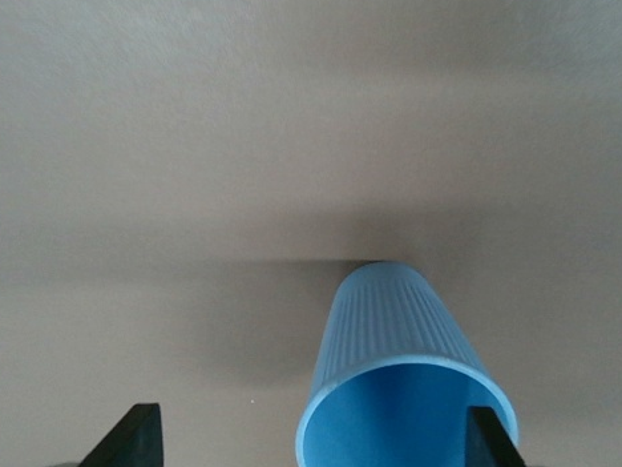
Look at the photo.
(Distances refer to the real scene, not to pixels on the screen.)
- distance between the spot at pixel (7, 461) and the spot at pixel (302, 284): 0.227m.
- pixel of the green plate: Can't see any green plate.
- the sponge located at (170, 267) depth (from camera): No sponge in this image.
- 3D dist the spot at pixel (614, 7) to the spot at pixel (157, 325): 0.280m.
